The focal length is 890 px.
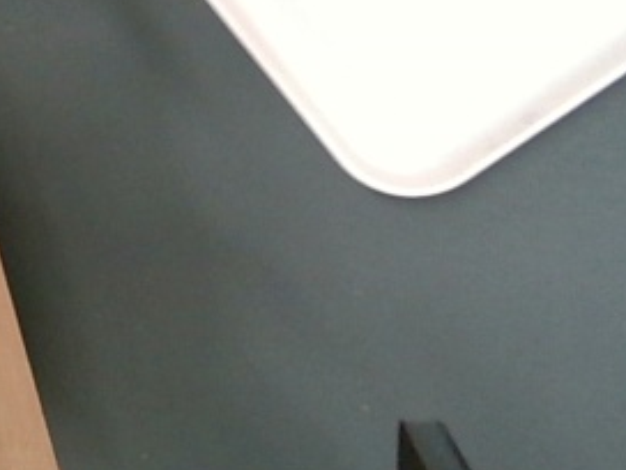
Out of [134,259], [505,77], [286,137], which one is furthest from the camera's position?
[134,259]

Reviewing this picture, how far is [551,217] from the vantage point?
36.7 centimetres

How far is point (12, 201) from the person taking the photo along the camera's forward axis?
1.325 feet

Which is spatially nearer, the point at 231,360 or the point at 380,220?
the point at 380,220

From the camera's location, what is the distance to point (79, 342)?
1.396ft

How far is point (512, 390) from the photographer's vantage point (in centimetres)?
39.7

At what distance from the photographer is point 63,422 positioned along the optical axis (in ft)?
1.459

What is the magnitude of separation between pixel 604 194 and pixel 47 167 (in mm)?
235

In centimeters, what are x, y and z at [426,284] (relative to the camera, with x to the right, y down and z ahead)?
(4.6, 2.0, 38.5)

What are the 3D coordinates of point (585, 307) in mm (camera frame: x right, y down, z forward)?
(107, 28, 378)

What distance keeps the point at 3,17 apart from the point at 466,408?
264 mm

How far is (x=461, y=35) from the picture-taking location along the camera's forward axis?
344 millimetres

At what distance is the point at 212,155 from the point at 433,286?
10.7cm

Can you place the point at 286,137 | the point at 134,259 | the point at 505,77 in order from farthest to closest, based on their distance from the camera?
the point at 134,259, the point at 286,137, the point at 505,77

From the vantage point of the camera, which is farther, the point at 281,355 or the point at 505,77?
the point at 281,355

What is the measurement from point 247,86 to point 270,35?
0.024m

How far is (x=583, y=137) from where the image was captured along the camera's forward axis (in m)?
0.353

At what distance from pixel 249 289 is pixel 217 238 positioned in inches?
1.06

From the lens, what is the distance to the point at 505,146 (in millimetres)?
351

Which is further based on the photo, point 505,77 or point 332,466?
point 332,466

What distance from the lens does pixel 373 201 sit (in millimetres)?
375

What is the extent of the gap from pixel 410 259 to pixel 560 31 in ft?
0.358

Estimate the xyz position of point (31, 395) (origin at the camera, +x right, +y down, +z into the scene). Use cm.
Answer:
(-7.2, 4.1, 22.6)
